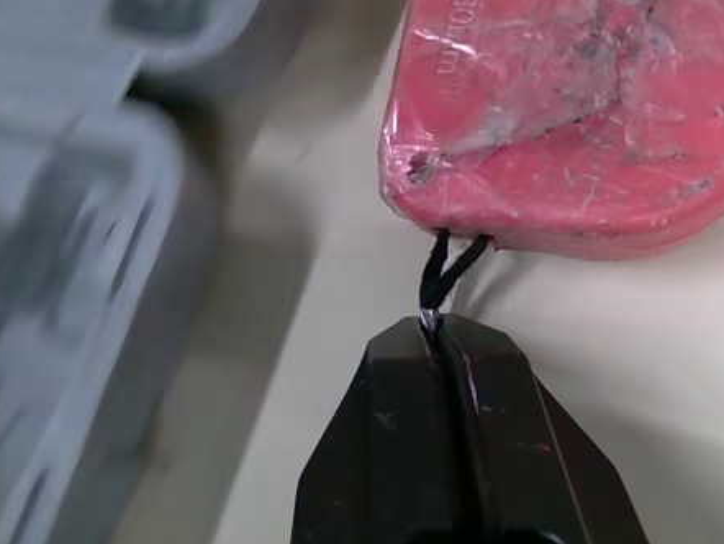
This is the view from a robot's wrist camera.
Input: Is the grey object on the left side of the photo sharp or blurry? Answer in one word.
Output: Blurry
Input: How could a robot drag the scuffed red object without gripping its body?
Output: Pull it gently by its black cord.
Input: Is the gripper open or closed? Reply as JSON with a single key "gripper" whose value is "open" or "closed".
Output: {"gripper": "closed"}
Input: From the camera, how far is the tape measure at (603,89)? Give it in cm. Leave out the unit.
Output: 8.7
